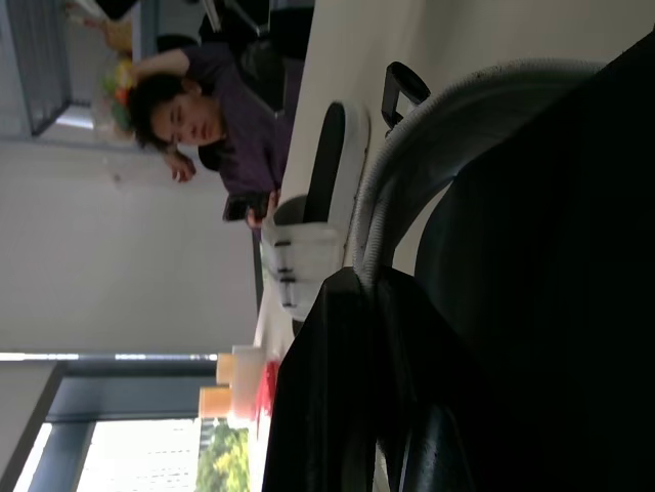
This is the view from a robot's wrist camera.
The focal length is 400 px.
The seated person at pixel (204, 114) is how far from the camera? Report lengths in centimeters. 104.2 centimeters.
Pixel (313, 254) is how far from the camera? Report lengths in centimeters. 37.1 centimeters.
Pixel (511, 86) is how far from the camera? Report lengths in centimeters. 7.9 centimeters.
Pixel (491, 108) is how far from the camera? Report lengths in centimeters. 8.3 centimeters.
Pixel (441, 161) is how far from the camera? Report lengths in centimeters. 9.6 centimeters.
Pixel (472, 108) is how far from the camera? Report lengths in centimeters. 8.2 centimeters.
